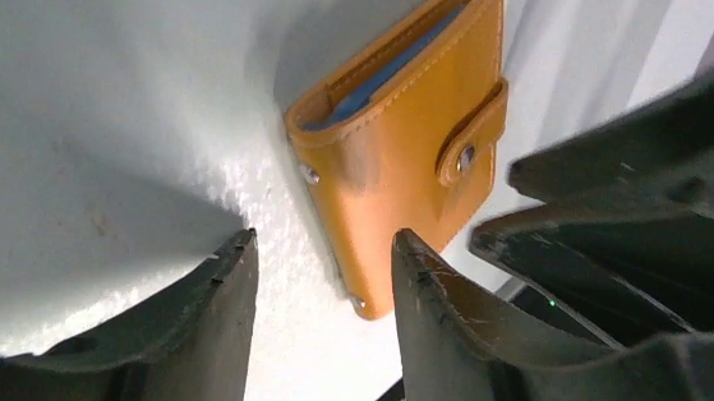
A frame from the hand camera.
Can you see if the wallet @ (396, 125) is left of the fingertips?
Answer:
Nope
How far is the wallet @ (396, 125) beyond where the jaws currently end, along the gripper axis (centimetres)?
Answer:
2.4 cm
